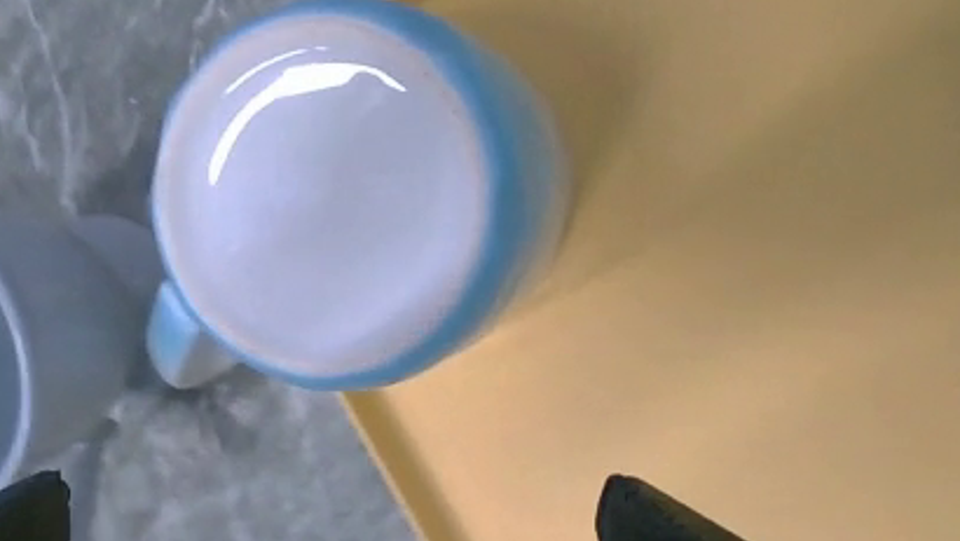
Checking: how far is the mat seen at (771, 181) from my camera right now, in centimetres? No need to be exact. Number only. -> 24
Checking: how far is the blue mug from my camera right now, in centimetres? No need to be exact. Number only. -> 18
the blue mug broader than 5 centimetres
(yes/no) -> Yes.
